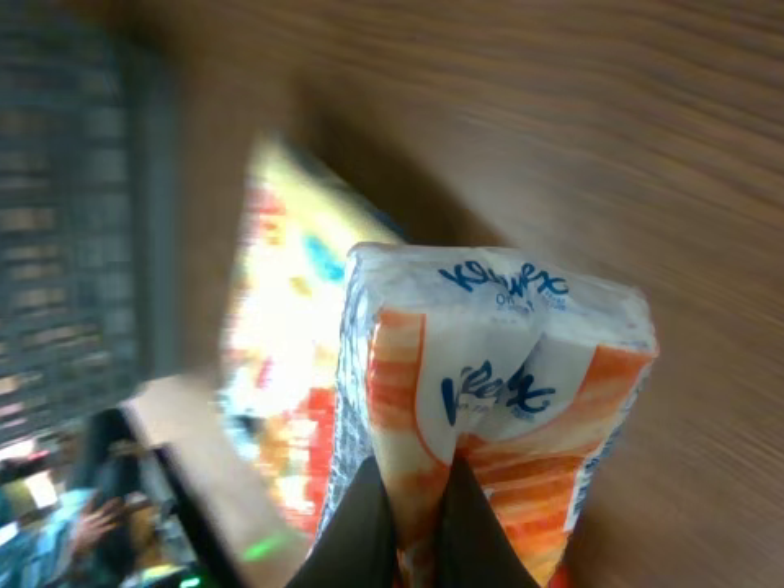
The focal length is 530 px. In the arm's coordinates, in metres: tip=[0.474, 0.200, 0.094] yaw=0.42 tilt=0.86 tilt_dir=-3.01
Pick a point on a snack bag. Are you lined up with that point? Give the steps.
Snack bag: pixel (498, 345)
Where the gripper would land, going straight down: (664, 359)
Offset right in the picture ≈ 0.018 m (measured in the arm's xy plane; from this camera angle, the point appears left of the landing spot)
Offset up in the picture ≈ 0.031 m
Picture right, in the arm's axes = (cos(yaw), sin(yaw)) = (cos(0.42), sin(0.42)) = (0.913, 0.408)
Picture up, in the arm's axes = (-sin(yaw), cos(yaw)) = (-0.408, 0.913)
Move = offset right × picture right + offset up × picture up = 0.018 × (0.913, 0.408) + 0.031 × (-0.408, 0.913) = (0.004, 0.036) m
Target = tip + move = (0.474, 0.200) + (0.004, 0.036) = (0.478, 0.236) m
Length of the move = √(0.004² + 0.036²) = 0.036 m
Lined up (within 0.02 m)? 0.036 ≥ 0.02, so no
